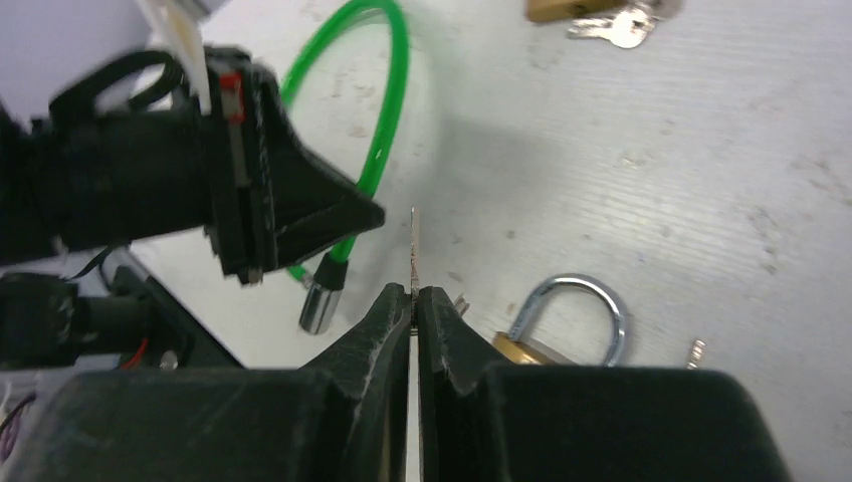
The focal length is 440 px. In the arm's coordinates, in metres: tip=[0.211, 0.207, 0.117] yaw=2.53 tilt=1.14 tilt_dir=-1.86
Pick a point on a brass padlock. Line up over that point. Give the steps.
Brass padlock: pixel (593, 285)
Where the gripper would land: (533, 301)
Offset right in the picture ≈ 0.033 m
Offset up in the picture ≈ 0.006 m
Picture right, in the arm's axes = (cos(yaw), sin(yaw)) = (cos(2.53), sin(2.53)) = (-0.819, 0.574)
Picture up, in the arm's axes = (-sin(yaw), cos(yaw)) = (-0.574, -0.819)
Move = offset right × picture right + offset up × picture up = 0.033 × (-0.819, 0.574) + 0.006 × (-0.574, -0.819) = (-0.030, 0.014) m
Goal = tip + move = (0.211, 0.207) + (-0.030, 0.014) = (0.181, 0.221) m
Distance to move = √((-0.030)² + 0.014²) = 0.033 m
Lined up already (within 0.02 m)? 0.033 ≥ 0.02, so no
